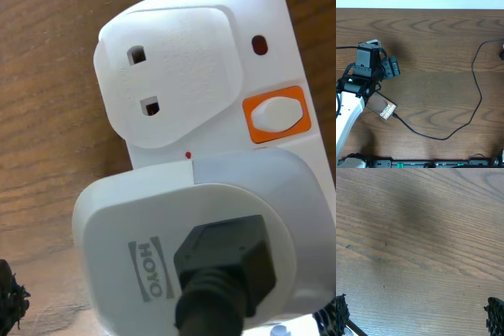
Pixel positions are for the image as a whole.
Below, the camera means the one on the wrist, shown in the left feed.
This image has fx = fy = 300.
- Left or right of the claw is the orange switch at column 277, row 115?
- right
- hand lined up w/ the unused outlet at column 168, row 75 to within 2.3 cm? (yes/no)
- no
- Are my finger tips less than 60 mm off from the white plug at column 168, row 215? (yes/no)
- yes
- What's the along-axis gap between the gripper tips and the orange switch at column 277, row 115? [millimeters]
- 28 mm
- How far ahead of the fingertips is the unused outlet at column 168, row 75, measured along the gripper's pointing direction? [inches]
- 1.4 in
